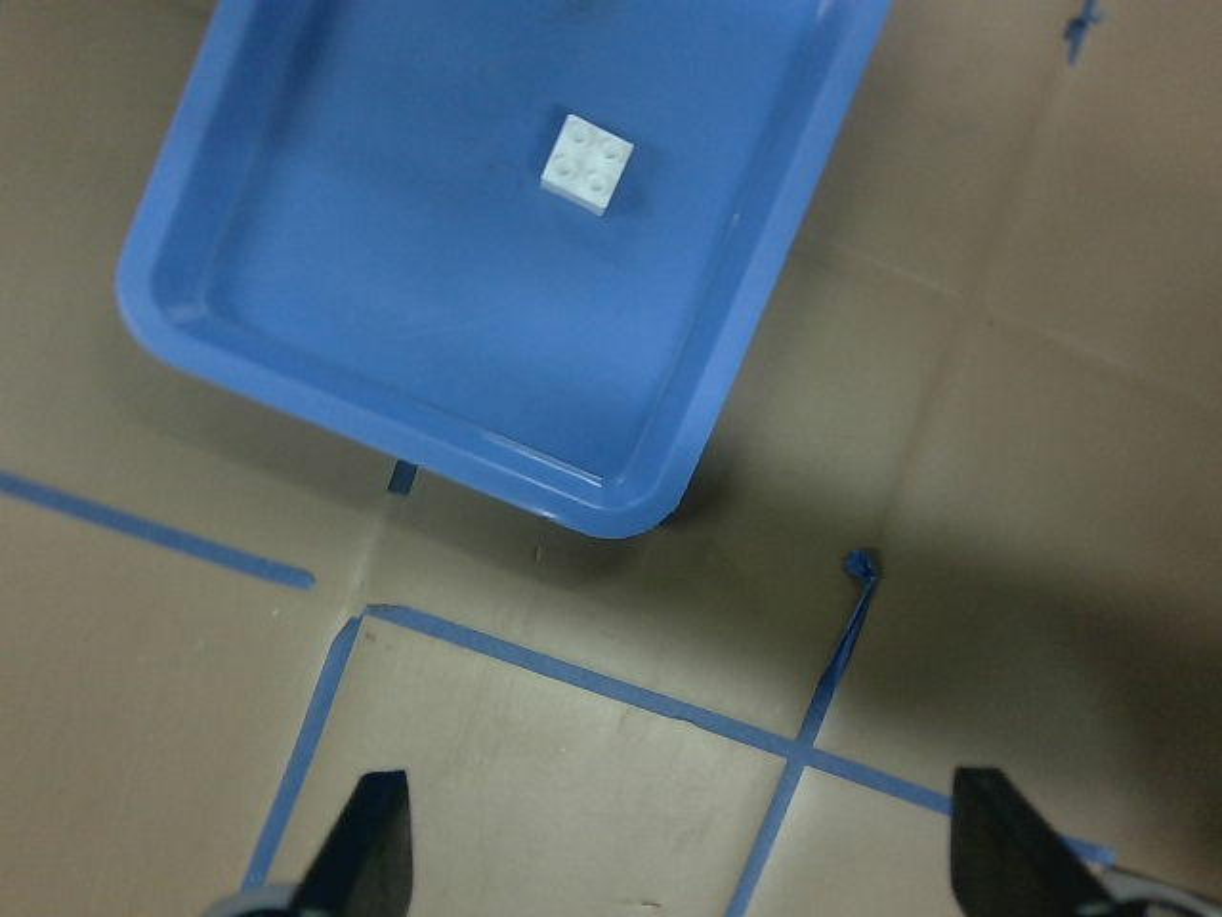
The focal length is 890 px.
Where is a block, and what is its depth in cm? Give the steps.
Location: (587, 161)
Opposite edges: (569, 198), (603, 128)
Size in pixels = sqrt((603 - 569)^2 + (198 - 128)^2) = 78 px
True size ≈ 3.5 cm
Distance from the camera = focal length * true size / size in pixels = 890 * 3.5 / 78 = 39.9 cm
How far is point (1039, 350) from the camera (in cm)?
45.4
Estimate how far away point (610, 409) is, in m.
0.43
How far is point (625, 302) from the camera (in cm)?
42.9
